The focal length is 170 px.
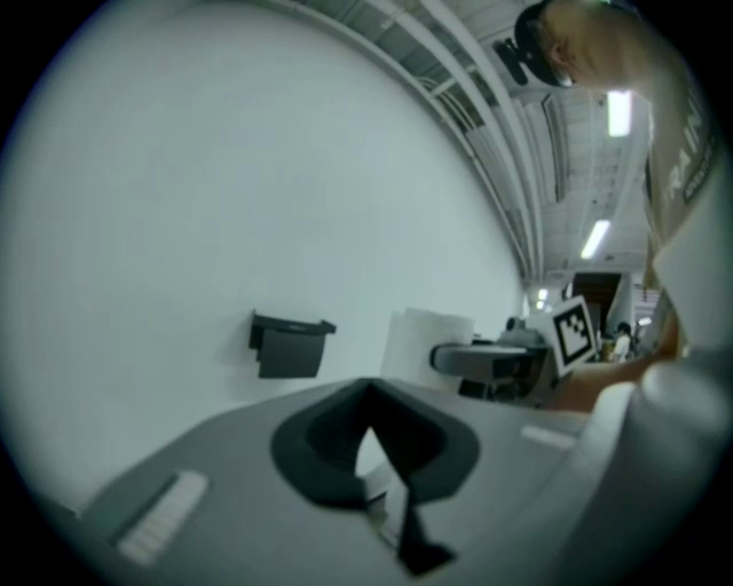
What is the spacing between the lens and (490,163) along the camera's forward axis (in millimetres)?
1164

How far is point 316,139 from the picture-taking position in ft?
1.350

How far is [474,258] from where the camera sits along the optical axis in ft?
3.744

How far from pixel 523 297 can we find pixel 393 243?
17.200ft

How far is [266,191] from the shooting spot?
35.2 centimetres

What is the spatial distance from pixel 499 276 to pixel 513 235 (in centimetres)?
82.1

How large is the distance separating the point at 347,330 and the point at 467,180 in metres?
1.458

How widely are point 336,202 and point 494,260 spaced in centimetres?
173.4

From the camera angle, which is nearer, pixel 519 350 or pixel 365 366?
pixel 519 350

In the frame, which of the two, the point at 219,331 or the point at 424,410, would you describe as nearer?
the point at 424,410

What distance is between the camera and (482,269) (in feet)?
4.161

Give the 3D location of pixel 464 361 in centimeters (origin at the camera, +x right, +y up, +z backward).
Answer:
(8.8, -6.2, -13.8)

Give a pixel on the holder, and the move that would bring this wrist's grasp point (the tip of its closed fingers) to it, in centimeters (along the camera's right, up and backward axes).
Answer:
(289,343), offset (-16.1, -4.8, -20.6)

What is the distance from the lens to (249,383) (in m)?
0.340

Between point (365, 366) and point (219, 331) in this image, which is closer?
point (219, 331)

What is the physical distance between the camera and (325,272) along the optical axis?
459 millimetres

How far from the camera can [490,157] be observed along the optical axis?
1104 mm

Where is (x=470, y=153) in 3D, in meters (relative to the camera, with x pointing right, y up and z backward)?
(0.823, 1.108, -1.038)
